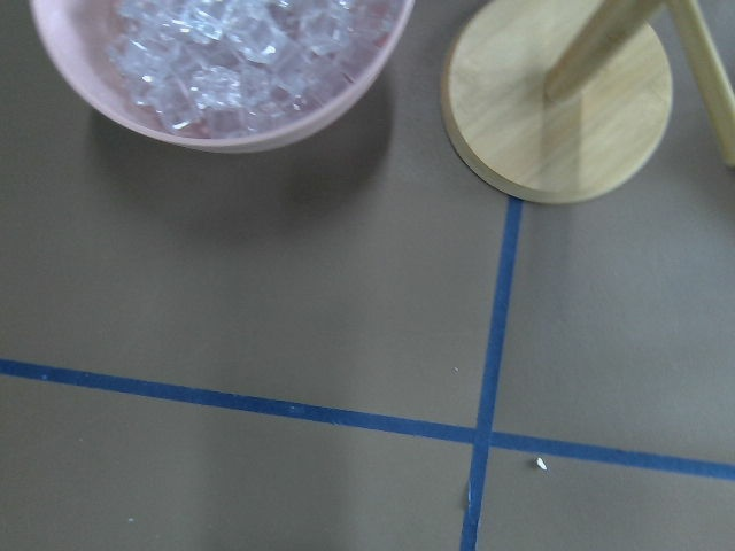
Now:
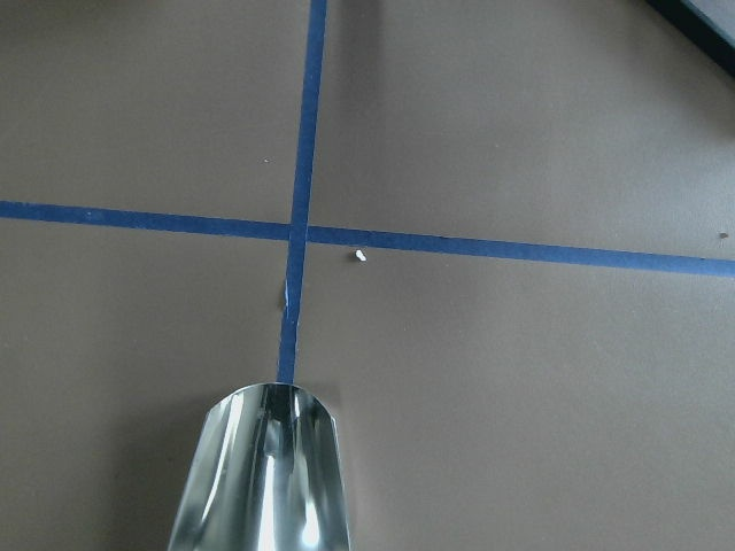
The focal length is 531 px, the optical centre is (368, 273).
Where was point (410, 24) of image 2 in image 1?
[594, 245]
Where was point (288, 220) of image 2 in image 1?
[474, 425]
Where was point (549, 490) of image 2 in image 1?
out of view
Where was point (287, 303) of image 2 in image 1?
[469, 504]
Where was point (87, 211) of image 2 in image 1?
[291, 406]
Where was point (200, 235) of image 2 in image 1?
[392, 434]
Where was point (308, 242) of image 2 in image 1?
[491, 447]
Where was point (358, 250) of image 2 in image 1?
[539, 458]
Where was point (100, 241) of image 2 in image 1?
[301, 434]
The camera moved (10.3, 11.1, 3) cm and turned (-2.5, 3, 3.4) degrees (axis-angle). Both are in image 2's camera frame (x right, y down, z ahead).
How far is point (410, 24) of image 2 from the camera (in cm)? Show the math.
In image 1: (594, 245)
Lens distortion: small
Corrected for the turn = (594, 245) rotated by (2.5, -3, -3.4) degrees = (560, 210)
Shift in y = 210 - 24 = 186 px
Pixels from centre = 210 - 273 = -63 px
Depth = (focal length * move down - pixels from centre * move ahead) / shift = (531 * 11.1 - (-63) * 3) / 186 = (5894.1 - (-189)) / 186 = 6083.1 / 186 = 32.7 cm
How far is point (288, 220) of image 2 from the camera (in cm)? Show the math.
In image 1: (474, 425)
Lens distortion: small
Corrected for the turn = (474, 425) rotated by (2.5, -3, -3.4) degrees = (452, 393)
Shift in y = 393 - 220 = 173 px
Pixels from centre = 393 - 273 = 120 px
Depth = (focal length * move down - pixels from centre * move ahead) / shift = (531 * 11.1 - 120 * 3) / 173 = (5894.1 - 360) / 173 = 5534.1 / 173 = 32.0 cm
